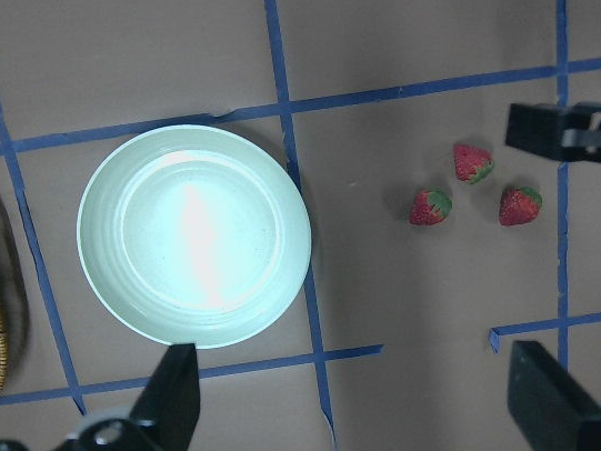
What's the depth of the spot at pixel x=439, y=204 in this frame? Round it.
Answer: 44 centimeters
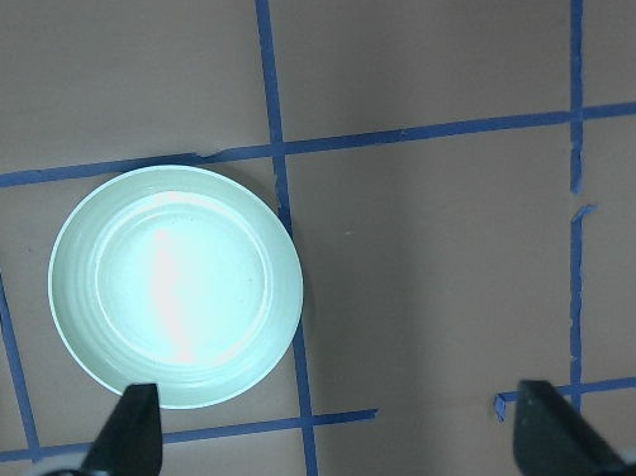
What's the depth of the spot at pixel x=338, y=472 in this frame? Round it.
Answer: 53 centimeters
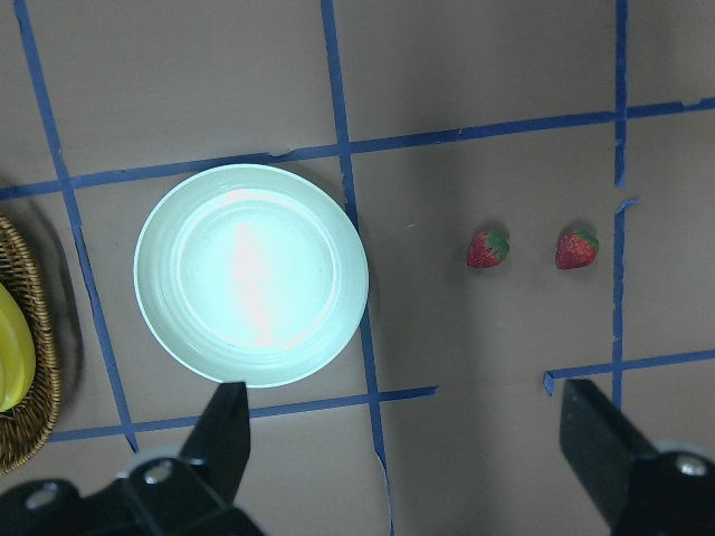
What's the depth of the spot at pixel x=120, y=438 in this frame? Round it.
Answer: 50 centimeters
